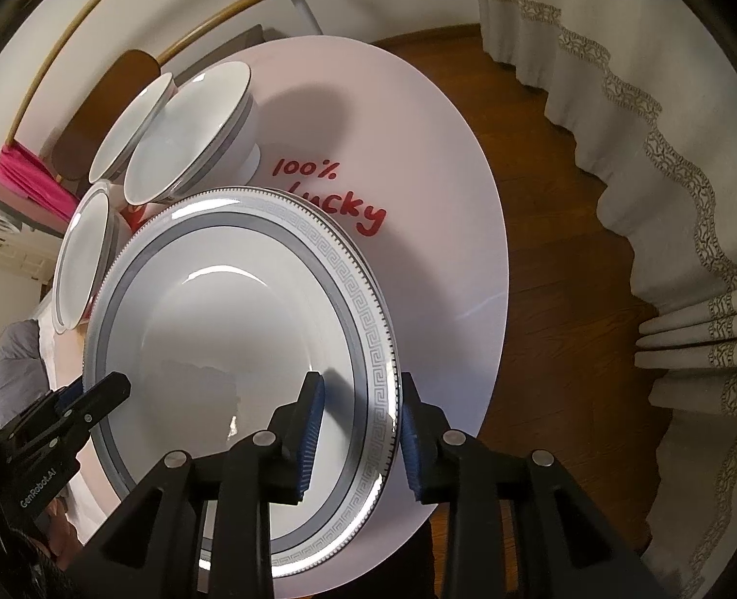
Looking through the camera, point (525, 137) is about eighty-one centimetres away.
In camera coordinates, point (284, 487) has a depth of six centimetres.
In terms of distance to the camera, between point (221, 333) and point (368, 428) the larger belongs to point (221, 333).
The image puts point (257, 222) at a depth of twelve centimetres.
